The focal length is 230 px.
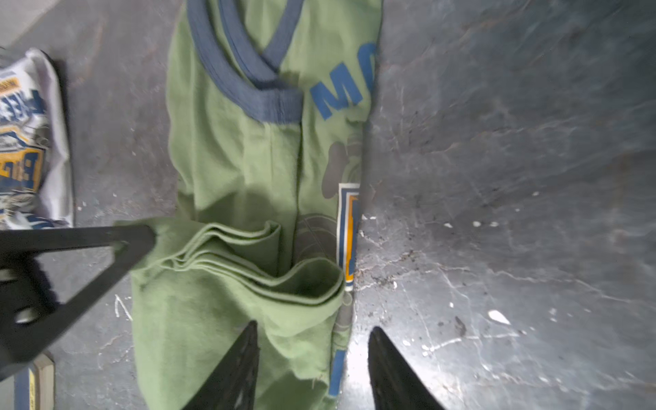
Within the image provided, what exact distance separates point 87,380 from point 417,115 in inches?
18.84

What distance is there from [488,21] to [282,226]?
15.9 centimetres

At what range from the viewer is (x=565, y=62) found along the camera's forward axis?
0.108 m

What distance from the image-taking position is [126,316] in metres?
0.261

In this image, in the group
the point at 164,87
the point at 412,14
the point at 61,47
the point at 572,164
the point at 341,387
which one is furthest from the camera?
the point at 61,47

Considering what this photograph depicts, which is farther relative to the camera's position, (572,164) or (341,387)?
(341,387)

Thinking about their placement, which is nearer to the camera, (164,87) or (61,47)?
(164,87)

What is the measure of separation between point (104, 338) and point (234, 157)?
296 mm

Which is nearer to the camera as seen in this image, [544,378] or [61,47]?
[544,378]

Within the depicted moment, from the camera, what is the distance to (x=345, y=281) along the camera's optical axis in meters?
0.140

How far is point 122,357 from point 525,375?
37.3cm

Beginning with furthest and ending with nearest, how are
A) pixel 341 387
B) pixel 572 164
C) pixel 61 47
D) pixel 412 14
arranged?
pixel 61 47 → pixel 341 387 → pixel 412 14 → pixel 572 164

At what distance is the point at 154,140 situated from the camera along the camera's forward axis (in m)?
0.234

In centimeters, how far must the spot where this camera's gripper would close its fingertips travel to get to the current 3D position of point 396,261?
7.1

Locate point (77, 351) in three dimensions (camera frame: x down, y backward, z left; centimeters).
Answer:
(18.7, -31.2, 32.4)

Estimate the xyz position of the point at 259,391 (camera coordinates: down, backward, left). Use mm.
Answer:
(110, -144, 35)

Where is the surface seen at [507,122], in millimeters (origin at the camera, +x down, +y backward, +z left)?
(-40, -117, -98)

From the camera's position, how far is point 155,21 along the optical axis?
0.754 feet

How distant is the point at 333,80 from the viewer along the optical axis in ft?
0.477

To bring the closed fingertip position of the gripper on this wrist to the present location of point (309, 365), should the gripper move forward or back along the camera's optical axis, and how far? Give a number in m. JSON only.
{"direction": "forward", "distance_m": 0.054}

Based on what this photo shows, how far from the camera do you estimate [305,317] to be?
133mm

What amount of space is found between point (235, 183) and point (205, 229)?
37mm

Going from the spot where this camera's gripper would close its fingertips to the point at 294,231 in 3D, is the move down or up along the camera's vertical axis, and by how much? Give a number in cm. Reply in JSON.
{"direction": "up", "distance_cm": 3.3}

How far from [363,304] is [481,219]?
83 millimetres

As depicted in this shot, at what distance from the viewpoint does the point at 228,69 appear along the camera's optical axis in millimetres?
167

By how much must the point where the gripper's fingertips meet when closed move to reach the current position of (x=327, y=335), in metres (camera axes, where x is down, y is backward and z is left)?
(0.026, -0.049, -0.009)

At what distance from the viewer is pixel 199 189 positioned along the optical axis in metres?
0.172
